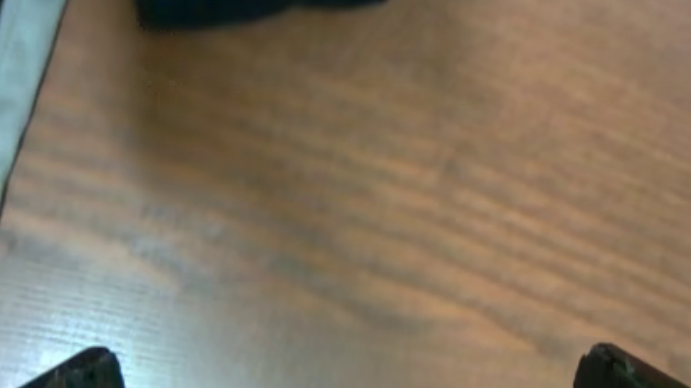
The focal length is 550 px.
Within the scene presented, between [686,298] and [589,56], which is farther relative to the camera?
[686,298]

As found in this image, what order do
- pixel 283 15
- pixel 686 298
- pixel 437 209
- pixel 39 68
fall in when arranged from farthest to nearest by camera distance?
pixel 686 298, pixel 437 209, pixel 283 15, pixel 39 68

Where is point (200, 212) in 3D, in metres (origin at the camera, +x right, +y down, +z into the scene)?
(-0.054, 0.007, 0.207)

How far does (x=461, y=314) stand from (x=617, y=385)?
160 millimetres

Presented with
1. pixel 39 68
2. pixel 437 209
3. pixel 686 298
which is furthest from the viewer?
pixel 686 298

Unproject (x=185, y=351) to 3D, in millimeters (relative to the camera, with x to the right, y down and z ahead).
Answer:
(-61, 60, 209)

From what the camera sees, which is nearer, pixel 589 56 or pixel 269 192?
pixel 269 192

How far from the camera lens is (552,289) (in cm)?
25.3

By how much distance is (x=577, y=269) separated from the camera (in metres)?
0.26

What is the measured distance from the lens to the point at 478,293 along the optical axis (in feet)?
0.80

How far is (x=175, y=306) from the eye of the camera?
20.7 cm

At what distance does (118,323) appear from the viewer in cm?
20.2

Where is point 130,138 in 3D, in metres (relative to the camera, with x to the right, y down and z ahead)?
(-0.078, -0.020, 0.198)

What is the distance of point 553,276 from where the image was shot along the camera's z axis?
253 mm

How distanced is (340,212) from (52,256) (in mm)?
106

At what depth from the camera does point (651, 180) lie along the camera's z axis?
10.44 inches

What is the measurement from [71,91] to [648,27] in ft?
0.84

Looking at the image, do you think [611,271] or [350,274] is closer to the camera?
[350,274]

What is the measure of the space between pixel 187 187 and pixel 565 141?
16.8cm

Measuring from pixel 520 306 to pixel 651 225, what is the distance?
0.08 m

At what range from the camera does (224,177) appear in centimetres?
20.8

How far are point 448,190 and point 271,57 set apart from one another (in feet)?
0.30

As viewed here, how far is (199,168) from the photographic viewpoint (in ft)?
0.68
